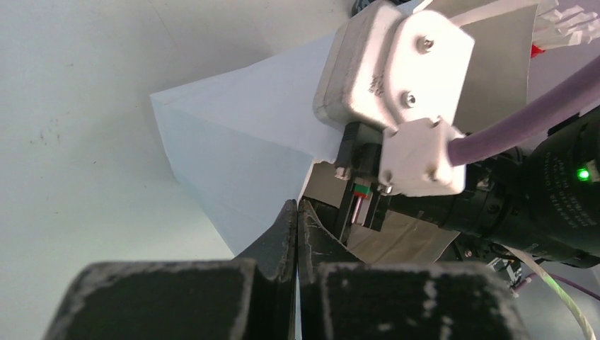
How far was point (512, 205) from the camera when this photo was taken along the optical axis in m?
0.15

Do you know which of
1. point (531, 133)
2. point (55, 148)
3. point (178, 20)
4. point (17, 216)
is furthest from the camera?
point (178, 20)

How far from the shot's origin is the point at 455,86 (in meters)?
0.11

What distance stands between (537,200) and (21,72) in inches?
17.95

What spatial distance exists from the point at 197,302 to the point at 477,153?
7.3cm

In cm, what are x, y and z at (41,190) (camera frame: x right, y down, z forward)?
(-25.8, 1.9, 29.8)

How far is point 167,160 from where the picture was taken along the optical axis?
0.35 metres

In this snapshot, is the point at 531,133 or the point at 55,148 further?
the point at 55,148

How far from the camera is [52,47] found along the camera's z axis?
33.7 cm

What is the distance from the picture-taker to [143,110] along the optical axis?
0.36 meters

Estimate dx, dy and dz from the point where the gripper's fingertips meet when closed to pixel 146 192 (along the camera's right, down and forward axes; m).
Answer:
(-0.171, 0.006, 0.187)

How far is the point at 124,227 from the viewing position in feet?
1.04

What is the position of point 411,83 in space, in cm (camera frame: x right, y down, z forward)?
(3.6, -2.9, 9.9)

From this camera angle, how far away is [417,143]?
3.31 inches

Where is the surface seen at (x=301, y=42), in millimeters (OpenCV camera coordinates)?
(0, -208, 490)

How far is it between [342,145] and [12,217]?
34.1 centimetres

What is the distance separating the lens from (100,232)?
309 millimetres

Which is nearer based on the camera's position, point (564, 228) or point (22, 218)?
point (564, 228)

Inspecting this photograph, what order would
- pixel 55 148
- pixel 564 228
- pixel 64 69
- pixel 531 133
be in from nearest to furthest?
pixel 531 133
pixel 564 228
pixel 55 148
pixel 64 69

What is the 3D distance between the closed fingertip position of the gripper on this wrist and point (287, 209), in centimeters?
2.0

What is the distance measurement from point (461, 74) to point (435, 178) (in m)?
0.05

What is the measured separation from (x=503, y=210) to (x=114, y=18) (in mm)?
455

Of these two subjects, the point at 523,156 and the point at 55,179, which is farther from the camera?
the point at 55,179

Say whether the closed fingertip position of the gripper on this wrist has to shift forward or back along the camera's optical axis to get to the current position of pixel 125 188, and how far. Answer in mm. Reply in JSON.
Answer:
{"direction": "forward", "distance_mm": 180}

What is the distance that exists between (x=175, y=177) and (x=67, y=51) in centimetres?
18.7

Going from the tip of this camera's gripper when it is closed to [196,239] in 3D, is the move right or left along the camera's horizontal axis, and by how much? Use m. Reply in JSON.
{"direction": "left", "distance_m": 0.118}

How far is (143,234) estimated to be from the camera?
324 millimetres
